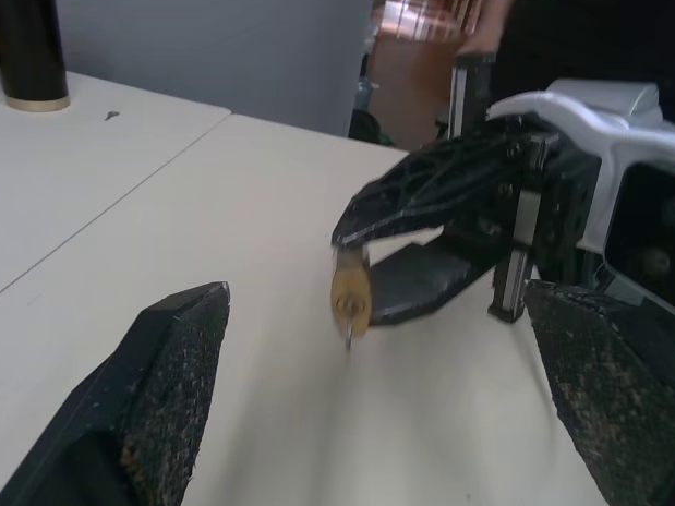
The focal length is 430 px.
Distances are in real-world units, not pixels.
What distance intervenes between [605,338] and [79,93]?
0.670m

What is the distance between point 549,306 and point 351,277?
4.8cm

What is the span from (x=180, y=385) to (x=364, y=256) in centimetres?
6.0

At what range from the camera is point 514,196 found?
0.480ft

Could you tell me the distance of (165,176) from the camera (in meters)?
0.428

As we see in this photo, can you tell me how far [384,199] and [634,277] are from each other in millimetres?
90

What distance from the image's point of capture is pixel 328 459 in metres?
0.222

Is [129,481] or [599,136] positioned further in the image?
[599,136]

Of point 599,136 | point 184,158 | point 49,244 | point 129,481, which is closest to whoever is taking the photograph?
point 129,481

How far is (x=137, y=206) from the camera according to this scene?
1.233ft

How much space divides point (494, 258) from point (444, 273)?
2.3 centimetres

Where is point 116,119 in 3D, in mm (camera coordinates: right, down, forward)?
(-269, -163, 521)

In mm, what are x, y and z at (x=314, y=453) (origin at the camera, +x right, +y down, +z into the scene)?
(-12, 105, 224)

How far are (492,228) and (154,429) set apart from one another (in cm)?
12.8

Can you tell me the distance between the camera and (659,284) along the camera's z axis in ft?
0.431

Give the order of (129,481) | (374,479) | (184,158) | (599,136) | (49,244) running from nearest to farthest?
(129,481) → (599,136) → (374,479) → (49,244) → (184,158)

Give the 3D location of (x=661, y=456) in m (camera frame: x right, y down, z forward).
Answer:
(0.047, 0.029, 0.061)

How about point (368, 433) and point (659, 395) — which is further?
point (368, 433)

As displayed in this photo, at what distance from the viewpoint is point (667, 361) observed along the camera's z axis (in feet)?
0.207

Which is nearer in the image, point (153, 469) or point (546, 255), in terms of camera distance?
point (153, 469)

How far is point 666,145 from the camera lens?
0.131m

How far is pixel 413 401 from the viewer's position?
0.845 ft

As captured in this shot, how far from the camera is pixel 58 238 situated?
32.4 cm
